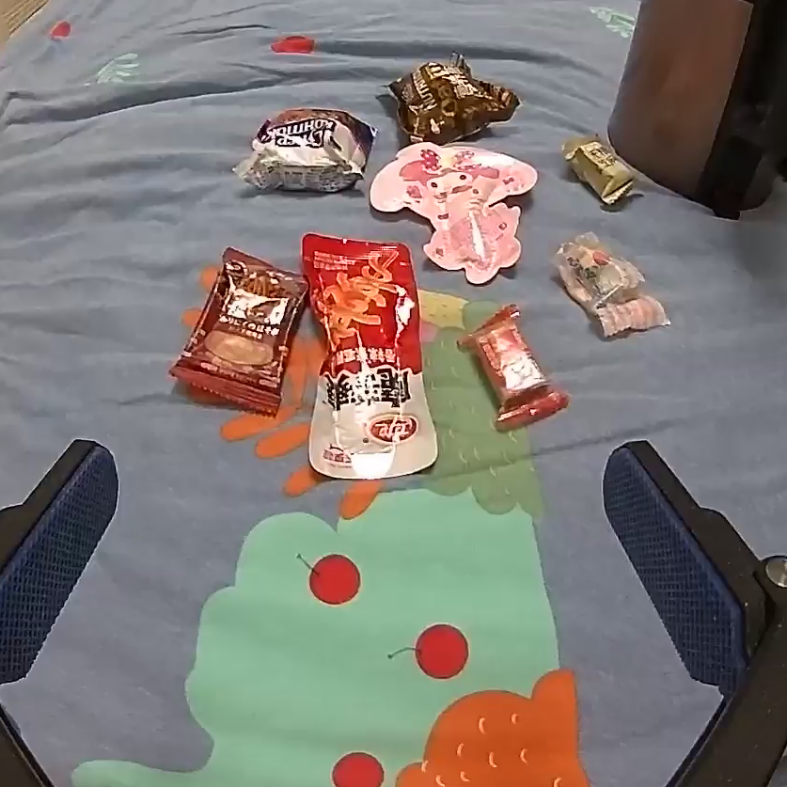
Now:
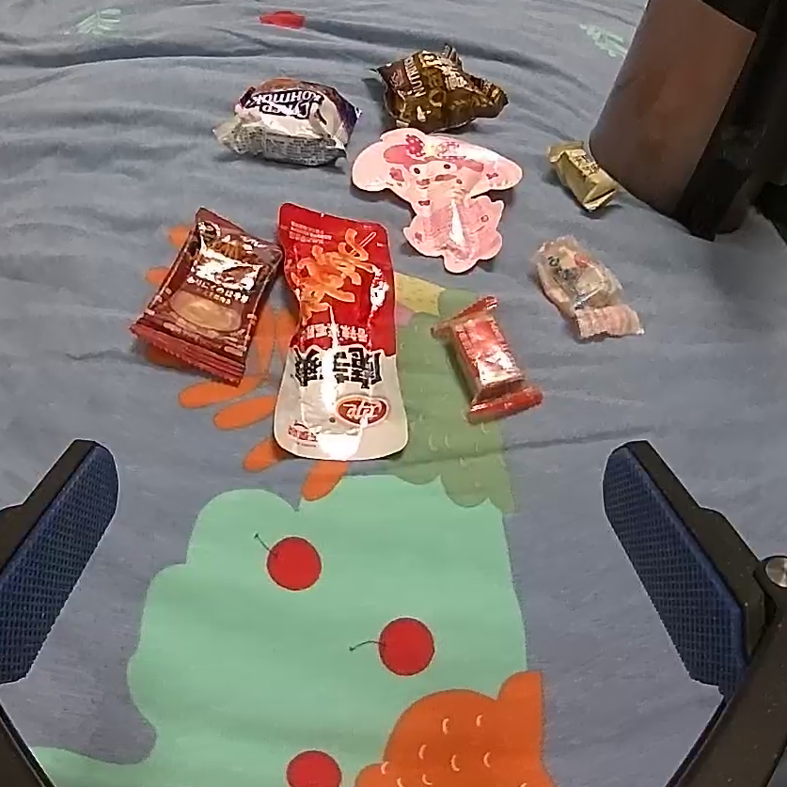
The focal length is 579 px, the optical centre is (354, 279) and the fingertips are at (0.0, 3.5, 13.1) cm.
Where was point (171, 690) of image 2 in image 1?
[225, 704]
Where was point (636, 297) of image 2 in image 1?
[660, 288]
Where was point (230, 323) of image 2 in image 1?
[263, 357]
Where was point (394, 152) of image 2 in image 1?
[410, 169]
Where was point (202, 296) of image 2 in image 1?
[235, 333]
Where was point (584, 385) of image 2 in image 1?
[611, 384]
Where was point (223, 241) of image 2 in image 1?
[250, 278]
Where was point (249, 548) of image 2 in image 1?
[292, 568]
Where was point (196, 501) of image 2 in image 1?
[241, 528]
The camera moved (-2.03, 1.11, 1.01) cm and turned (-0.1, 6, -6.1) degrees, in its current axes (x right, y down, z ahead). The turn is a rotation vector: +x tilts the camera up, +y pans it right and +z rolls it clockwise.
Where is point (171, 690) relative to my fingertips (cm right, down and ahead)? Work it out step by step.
In image 1: (225, 704)
Lens distortion: large, but it has little effect on this depth
With the camera's turn undone = (225, 704) rotated by (0.1, -6, 6.1) degrees = (113, 697)
Disparity in x = 113 - 171 = -58 px
Pixels from centre = 113 - 354 = -241 px
Depth = (focal length × move right - pixels from centre × move ahead) / disparity = (579 × (-2.03) - (-241) × 1.01) / (-58) = (-1175.37 - (-243.41)) / (-58) = -931.96 / (-58) = 16.1 cm
Right of the camera ≈ -6.6 cm
Down from the camera ≈ 14.7 cm
Offset = (right, down, depth) - fingertips = (-6.6, 14.7, 16.1) - (0.0, 3.5, 13.1) = (-6.6, 11.2, 3.0) cm
Between the fingers? no
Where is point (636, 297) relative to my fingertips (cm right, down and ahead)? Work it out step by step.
In image 1: (660, 288)
Lens distortion: too large to triangulate
Estimated depth ≈ 30.4 cm
Right of the camera ≈ 16.1 cm
Down from the camera ≈ 1.0 cm
Offset = (right, down, depth) - fingertips = (16.1, 1.0, 30.4) - (0.0, 3.5, 13.1) = (16.1, -2.5, 17.3) cm
Between the fingers? no
